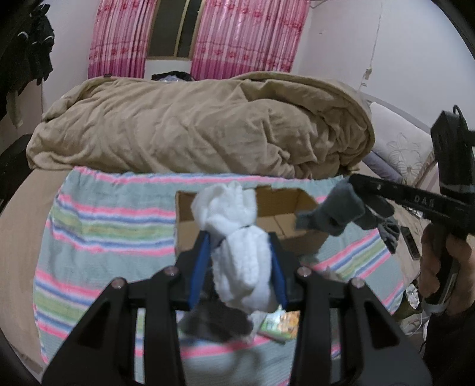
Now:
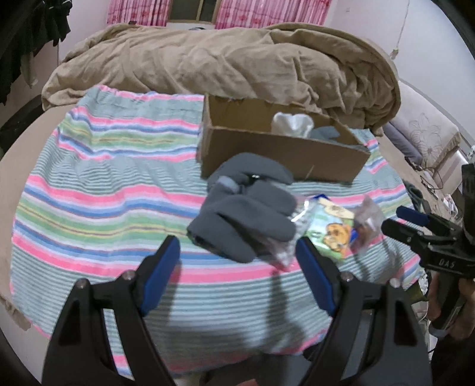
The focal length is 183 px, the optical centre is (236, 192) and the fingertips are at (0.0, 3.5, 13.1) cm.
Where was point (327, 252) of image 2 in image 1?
[279, 335]
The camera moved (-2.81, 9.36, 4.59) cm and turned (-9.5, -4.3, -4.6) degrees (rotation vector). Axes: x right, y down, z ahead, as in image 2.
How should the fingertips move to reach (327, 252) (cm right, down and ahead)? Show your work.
Match in image 1: (279, 335)
Lens distortion: significant, but it mostly cancels in the depth
Without the rotation = (279, 335) rotated by (9.5, 4.3, 4.6) degrees = (279, 296)
Disparity in x = 279 - 327 = -48 px
Pixels from centre = 279 - 236 = 43 px
Depth = (focal length × move right - pixels from centre × move ahead) / disparity = (183 × (-2.81) - 43 × 4.59) / (-48) = (-514.23 - 197.37) / (-48) = -711.6 / (-48) = 14.8 cm
Right of the camera ≈ 8.5 cm
Down from the camera ≈ 5.6 cm
From the fingertips = (right, down, depth) - fingertips = (8.5, 5.6, 14.8) - (0.0, 3.5, 13.1) = (8.5, 2.1, 1.7) cm
Between the fingers? no
